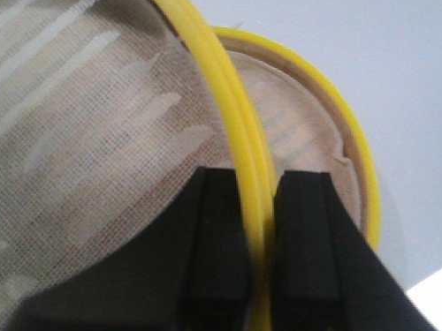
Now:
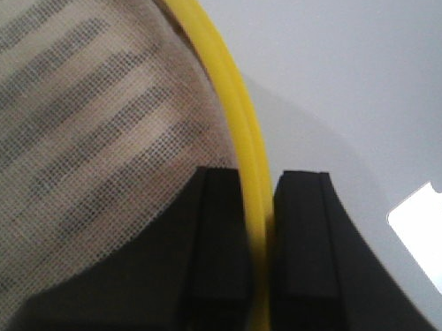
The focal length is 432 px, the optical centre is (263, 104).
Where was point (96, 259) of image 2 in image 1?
hidden
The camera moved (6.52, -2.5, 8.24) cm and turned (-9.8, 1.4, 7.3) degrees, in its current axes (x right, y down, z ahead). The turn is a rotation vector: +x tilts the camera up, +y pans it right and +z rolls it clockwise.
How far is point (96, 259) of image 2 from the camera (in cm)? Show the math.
Same point in image 1: hidden, so can't triangulate
Depth by eye ≈ 14.3 cm
